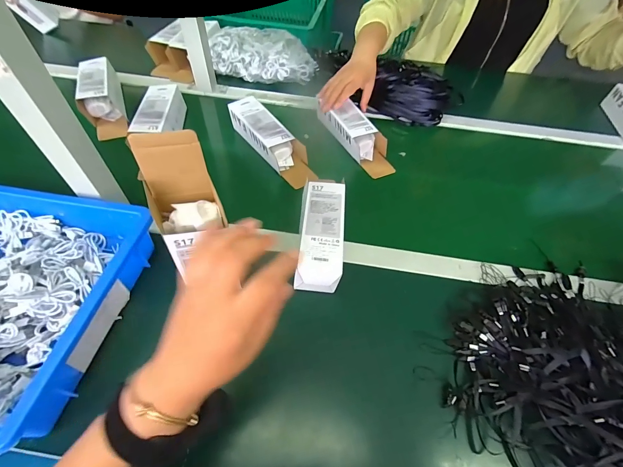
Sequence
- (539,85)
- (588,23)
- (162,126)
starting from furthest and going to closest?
(539,85), (588,23), (162,126)

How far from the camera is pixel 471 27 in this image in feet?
2.894

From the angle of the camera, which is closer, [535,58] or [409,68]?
[409,68]

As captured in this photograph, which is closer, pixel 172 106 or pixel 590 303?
pixel 590 303

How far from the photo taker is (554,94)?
102.2cm

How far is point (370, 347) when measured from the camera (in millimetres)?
545

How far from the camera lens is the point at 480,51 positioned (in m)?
0.920

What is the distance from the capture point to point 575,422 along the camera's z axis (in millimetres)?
339

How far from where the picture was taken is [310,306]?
1.813ft

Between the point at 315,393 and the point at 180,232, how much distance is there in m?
0.382

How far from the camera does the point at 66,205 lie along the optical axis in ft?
1.484

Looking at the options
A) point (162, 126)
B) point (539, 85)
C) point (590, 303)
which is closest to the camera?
point (590, 303)

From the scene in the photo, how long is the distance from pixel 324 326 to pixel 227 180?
631 mm

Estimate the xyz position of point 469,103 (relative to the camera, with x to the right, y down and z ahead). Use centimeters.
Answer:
(54.2, -44.5, 103.5)

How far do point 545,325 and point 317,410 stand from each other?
377mm

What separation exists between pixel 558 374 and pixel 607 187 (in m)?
0.880

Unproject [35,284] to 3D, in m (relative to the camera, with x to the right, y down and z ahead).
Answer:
(-0.337, 0.062, 0.368)

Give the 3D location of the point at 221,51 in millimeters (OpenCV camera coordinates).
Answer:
(-239, -484, 801)

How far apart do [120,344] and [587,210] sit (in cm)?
138.3

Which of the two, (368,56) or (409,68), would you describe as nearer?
(368,56)

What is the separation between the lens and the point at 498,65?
936 millimetres

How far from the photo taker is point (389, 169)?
2.106ft

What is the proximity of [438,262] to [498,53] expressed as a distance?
802mm
